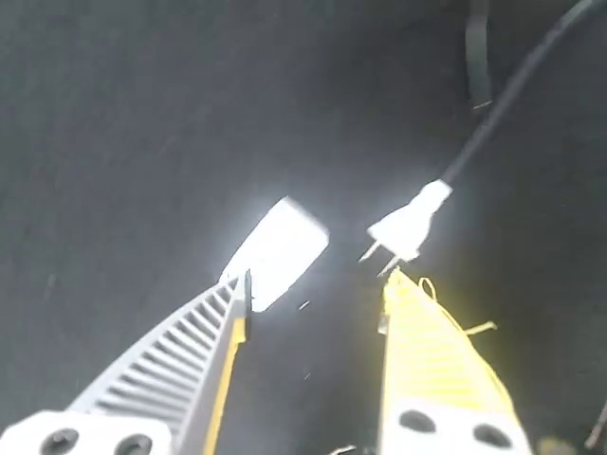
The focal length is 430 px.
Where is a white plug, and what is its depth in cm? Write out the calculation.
Position in the image: (401, 231)
Opposite edges: (395, 210), (421, 245)
Span in the image = √((421 − 395)² + (245 − 210)²) = 44 px
True span ≈ 2.3 cm
Depth = focal length × true span ÷ span in the image = 430 × 2.3 ÷ 44 = 22.5 cm
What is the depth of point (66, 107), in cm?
21.0
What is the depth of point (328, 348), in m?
0.23
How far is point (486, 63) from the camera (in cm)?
20.5
